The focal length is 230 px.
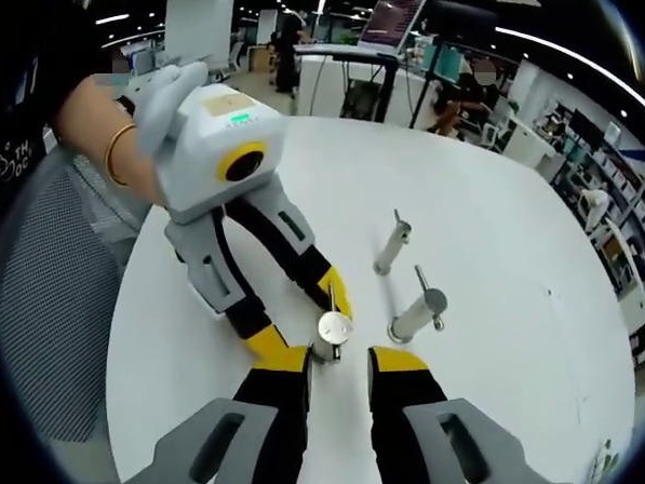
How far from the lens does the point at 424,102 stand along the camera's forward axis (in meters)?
1.626

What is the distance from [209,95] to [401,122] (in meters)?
2.120

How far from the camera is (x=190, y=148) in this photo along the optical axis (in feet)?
0.260

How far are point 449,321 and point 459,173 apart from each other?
0.334 metres

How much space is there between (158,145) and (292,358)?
123mm

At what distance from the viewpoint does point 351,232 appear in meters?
0.253

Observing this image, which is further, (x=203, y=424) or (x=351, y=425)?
(x=351, y=425)

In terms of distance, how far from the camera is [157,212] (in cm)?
24.3

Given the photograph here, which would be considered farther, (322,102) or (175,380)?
(322,102)

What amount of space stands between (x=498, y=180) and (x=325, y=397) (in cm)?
57.1

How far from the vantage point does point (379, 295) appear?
0.679 ft

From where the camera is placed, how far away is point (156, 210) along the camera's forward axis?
0.246 metres

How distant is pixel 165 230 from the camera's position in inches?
4.60

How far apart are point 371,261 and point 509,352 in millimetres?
198

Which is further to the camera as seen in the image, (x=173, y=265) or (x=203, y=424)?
(x=173, y=265)

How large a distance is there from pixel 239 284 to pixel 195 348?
0.291 feet

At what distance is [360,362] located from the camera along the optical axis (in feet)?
0.543

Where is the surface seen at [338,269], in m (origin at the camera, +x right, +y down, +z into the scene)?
(0.016, 0.027, 0.221)

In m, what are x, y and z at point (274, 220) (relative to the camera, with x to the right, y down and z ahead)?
(-0.033, -0.015, 0.156)

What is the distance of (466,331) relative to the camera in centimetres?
18.7

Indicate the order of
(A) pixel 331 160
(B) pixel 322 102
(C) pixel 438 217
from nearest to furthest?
(C) pixel 438 217 < (A) pixel 331 160 < (B) pixel 322 102

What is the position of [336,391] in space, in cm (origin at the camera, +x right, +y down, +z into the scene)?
(1.0, 11.5, 14.9)

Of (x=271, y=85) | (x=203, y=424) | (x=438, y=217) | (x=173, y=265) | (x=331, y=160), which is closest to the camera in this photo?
(x=203, y=424)
